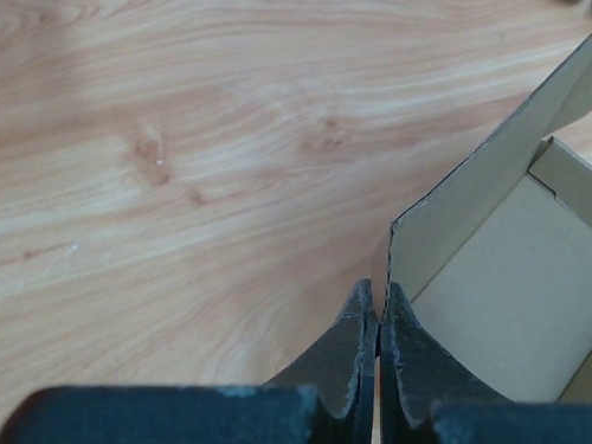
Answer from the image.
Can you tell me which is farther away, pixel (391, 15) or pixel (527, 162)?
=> Pixel (391, 15)
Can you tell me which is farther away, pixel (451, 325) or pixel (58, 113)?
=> Pixel (58, 113)
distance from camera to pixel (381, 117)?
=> ~10.8 inches
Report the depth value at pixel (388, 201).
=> ~10.2 inches
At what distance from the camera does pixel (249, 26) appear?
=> ~11.6 inches
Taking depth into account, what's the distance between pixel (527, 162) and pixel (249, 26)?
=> ~6.6 inches
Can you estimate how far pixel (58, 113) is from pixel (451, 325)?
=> ~8.5 inches
